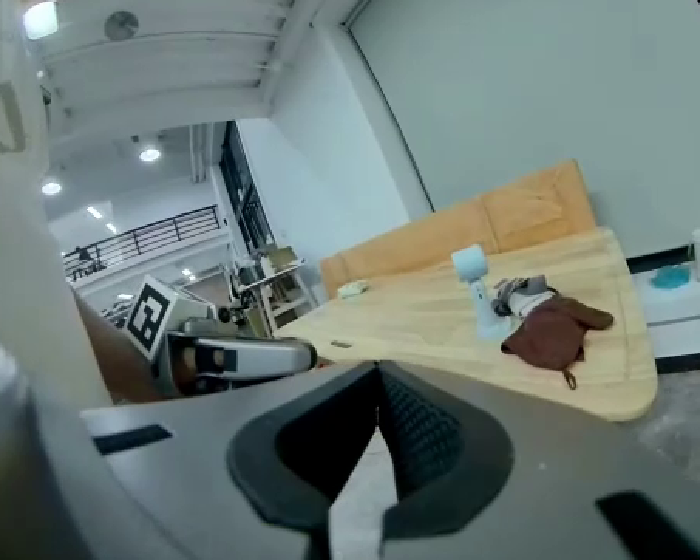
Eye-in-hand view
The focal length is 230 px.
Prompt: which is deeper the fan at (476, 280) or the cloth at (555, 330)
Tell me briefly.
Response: That's the fan.

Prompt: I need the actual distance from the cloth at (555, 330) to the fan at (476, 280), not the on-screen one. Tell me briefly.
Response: Estimated: 0.16 m.

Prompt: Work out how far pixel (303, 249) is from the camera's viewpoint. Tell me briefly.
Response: Approximately 2.62 m.

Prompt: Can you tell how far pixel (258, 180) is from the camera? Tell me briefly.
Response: That's 3.03 m.

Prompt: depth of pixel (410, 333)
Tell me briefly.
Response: Maybe 0.59 m.

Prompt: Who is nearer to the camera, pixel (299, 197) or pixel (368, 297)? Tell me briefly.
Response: Pixel (368, 297) is in front.

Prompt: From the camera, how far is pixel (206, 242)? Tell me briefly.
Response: 5.65 m, roughly.

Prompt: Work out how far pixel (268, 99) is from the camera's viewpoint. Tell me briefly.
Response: Its depth is about 1.96 m.

